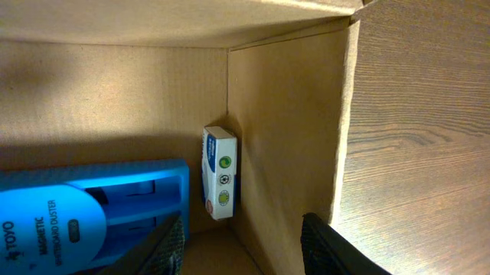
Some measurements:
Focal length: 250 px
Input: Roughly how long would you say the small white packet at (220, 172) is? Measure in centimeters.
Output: Roughly 5.6cm.
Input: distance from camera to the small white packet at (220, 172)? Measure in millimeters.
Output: That's 143mm.
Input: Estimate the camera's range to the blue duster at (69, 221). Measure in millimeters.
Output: Somewhere near 119mm.
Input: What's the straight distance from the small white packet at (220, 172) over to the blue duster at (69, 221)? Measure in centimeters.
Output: Straight line: 7.8cm.
